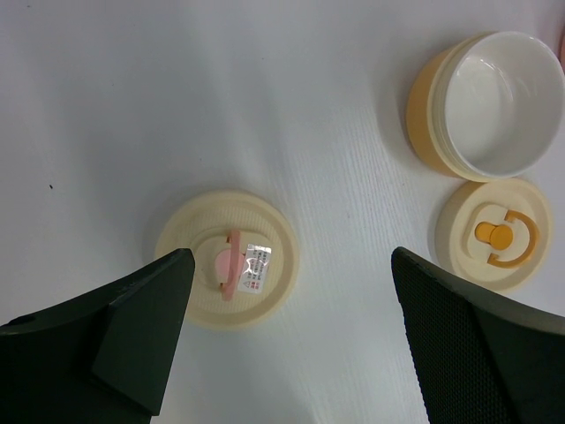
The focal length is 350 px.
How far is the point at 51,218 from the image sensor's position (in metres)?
0.25

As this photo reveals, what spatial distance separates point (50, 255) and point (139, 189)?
0.08 metres

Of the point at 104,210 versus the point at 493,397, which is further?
the point at 104,210

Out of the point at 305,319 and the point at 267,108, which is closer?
the point at 267,108

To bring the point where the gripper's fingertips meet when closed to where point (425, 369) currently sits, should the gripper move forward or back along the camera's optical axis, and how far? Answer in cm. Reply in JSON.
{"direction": "back", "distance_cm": 3.9}

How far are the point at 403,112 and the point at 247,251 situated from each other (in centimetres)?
17.9

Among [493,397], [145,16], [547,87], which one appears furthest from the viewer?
[547,87]

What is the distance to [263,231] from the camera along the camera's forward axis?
10.88 inches

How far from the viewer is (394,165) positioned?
30.4 cm

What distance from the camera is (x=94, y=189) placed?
25.8cm

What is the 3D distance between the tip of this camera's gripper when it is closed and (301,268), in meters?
0.15

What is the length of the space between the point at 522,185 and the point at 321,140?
195 millimetres

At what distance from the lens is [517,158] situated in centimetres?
28.9

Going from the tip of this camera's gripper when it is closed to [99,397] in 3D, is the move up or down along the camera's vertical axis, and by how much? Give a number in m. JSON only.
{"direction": "down", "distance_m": 0.024}

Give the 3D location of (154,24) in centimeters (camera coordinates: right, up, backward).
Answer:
(-9.6, 13.7, -24.9)

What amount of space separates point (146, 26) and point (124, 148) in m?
0.09

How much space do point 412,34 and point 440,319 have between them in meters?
0.27

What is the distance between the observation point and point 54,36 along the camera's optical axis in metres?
0.24

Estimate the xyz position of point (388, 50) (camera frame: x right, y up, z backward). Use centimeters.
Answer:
(8.5, 13.6, -28.7)

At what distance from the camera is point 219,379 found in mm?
301

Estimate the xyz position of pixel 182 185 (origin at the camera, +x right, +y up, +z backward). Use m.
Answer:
(-0.082, 0.021, -0.270)

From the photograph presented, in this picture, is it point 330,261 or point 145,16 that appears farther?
point 330,261

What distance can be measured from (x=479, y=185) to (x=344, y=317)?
171 mm

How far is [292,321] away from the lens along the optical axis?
0.31 m

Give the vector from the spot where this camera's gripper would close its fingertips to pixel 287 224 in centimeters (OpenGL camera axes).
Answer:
(-0.1, 0.9, -12.9)

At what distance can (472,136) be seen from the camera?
0.998 feet

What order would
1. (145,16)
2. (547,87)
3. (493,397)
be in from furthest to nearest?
(547,87), (145,16), (493,397)
